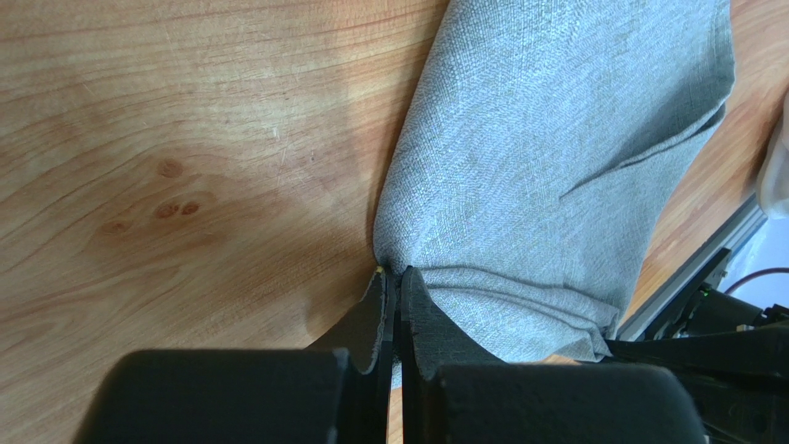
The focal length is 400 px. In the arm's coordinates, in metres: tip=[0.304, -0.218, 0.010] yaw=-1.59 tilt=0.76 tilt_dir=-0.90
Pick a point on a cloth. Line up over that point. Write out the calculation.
Cloth: pixel (565, 113)
Going straight down, the gripper lands at: (387, 268)
Error right in the picture ≈ 0.093 m
Error up in the picture ≈ 0.053 m
Picture right, in the arm's axes = (cos(yaw), sin(yaw)) = (cos(-1.59), sin(-1.59)) = (-0.019, -1.000)
Picture up, in the arm's axes = (-sin(yaw), cos(yaw)) = (1.000, -0.019)
Move = error right × picture right + error up × picture up = 0.093 × (-0.019, -1.000) + 0.053 × (1.000, -0.019) = (0.051, -0.094) m
Target = tip + move = (0.304, -0.218) + (0.051, -0.094) = (0.355, -0.312) m
Distance to move = √(0.051² + (-0.094)²) = 0.107 m
Lined up before moving (within 0.02 m)? 0.107 ≥ 0.02, so no
